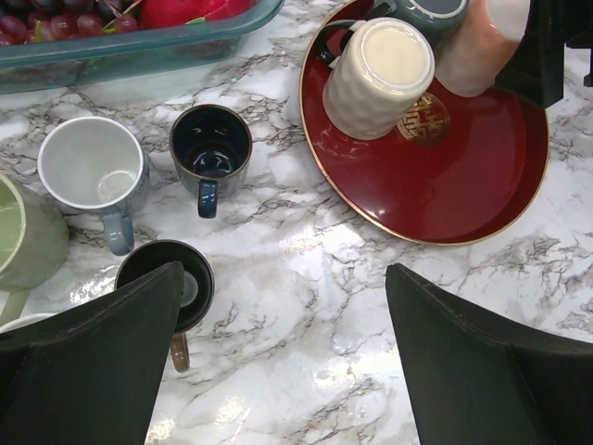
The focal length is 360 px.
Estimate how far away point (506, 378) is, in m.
0.064
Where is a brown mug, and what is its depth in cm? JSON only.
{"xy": [155, 254], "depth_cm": 27.2}
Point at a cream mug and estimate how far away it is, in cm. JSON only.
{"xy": [384, 69], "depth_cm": 31.7}
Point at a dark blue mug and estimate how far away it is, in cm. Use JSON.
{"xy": [210, 144], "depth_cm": 33.4}
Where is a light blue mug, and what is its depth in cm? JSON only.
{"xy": [91, 162], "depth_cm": 30.2}
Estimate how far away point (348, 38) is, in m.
0.355
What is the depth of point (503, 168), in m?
0.428
